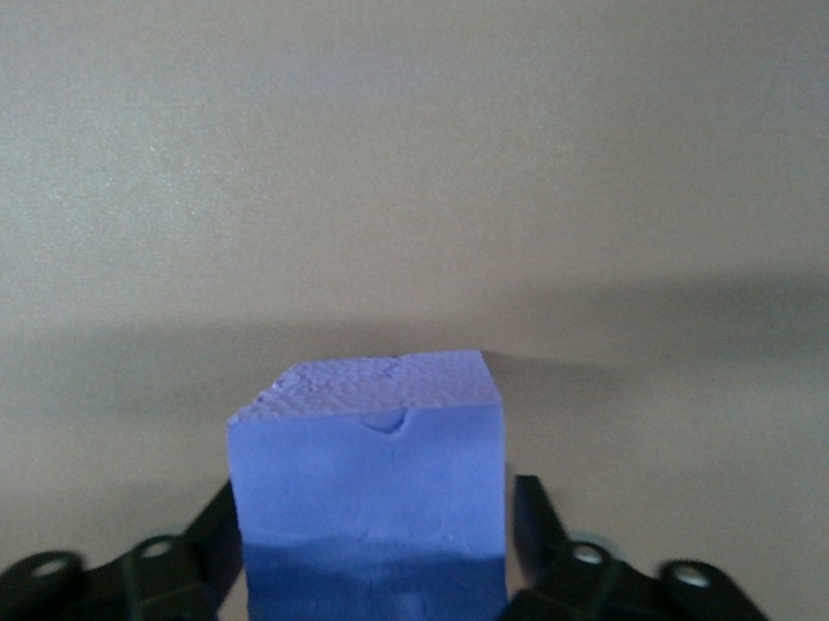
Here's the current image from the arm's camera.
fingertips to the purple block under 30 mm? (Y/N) N
